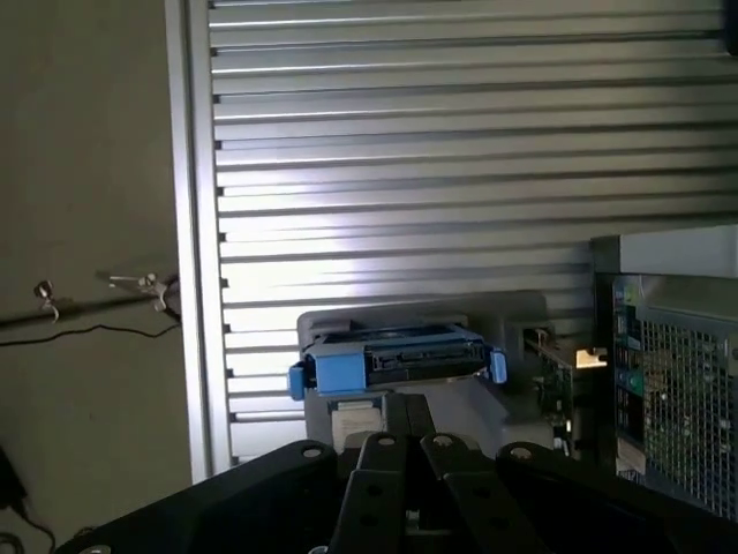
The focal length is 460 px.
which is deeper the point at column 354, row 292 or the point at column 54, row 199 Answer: the point at column 54, row 199
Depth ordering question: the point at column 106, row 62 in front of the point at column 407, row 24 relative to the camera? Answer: nope
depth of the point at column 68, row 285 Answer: 4.2 feet
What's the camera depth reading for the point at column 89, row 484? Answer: 4.2 feet
